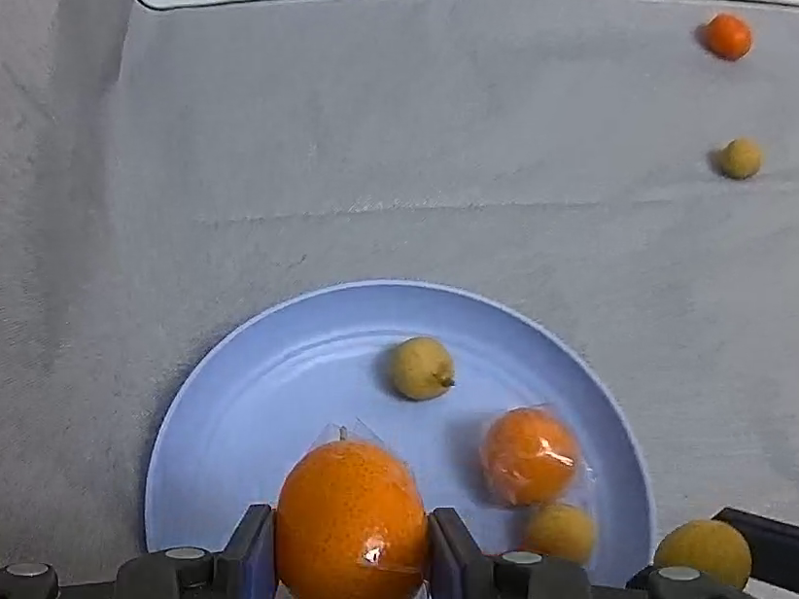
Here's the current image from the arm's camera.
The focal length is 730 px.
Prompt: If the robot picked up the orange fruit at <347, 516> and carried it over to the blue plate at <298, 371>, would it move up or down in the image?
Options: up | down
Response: up

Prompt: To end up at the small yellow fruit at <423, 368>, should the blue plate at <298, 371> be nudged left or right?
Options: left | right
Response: right

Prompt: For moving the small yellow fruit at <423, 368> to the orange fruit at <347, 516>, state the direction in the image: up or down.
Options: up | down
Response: down

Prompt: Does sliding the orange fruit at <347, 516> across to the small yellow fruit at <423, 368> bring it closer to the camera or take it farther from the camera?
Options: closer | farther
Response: farther

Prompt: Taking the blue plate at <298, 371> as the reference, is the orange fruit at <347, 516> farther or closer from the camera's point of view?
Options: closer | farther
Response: closer

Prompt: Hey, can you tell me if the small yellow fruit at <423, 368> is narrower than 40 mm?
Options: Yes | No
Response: Yes

